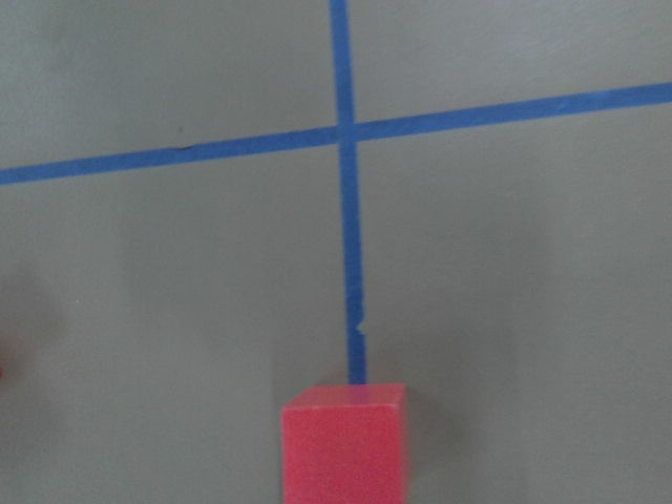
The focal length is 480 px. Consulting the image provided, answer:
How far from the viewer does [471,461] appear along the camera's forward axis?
0.239 m

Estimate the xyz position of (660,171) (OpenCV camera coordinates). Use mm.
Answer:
(156, -38, 232)

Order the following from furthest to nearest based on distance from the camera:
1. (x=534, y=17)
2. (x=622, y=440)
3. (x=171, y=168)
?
1. (x=171, y=168)
2. (x=534, y=17)
3. (x=622, y=440)

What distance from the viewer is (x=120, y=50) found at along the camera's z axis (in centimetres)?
29.2

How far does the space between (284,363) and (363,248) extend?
0.247 ft

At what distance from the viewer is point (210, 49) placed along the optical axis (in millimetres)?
281

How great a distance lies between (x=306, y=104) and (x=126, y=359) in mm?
177

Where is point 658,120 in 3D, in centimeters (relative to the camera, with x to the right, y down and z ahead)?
(15.6, -6.3, 23.4)

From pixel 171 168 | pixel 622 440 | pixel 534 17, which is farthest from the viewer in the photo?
pixel 171 168

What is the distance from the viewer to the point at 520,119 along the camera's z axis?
24.6cm

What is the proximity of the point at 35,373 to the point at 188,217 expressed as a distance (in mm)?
133

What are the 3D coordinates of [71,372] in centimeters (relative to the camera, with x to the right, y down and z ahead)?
(-15.5, 7.2, 28.3)

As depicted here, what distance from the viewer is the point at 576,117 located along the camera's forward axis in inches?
9.48

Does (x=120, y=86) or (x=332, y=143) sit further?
(x=120, y=86)

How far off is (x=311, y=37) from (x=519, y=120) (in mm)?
121

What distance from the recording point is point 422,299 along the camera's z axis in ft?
0.817

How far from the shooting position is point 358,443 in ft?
0.610

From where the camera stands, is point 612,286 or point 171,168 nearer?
point 612,286

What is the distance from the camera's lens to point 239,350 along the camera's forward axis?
265 mm

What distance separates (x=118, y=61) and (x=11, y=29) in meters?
0.082

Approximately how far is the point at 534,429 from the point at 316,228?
0.148 metres

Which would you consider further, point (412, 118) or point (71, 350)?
point (71, 350)

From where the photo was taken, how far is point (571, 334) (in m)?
0.235
